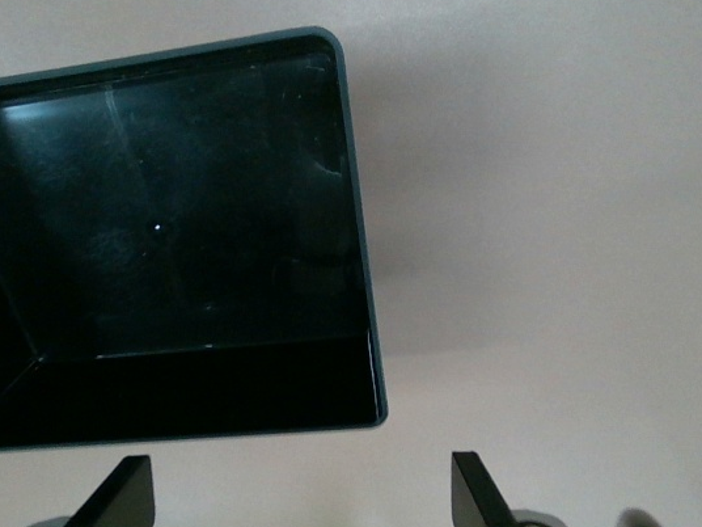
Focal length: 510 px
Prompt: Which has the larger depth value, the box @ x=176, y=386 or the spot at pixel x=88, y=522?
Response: the box @ x=176, y=386

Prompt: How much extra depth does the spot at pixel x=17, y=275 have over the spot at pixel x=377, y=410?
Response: 7.7 cm

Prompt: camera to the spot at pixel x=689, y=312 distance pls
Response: 39.9 cm

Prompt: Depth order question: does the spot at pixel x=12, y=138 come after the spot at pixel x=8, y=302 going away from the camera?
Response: nope

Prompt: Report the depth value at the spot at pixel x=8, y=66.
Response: 34.4 cm

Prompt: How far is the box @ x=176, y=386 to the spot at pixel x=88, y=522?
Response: 29.4 cm

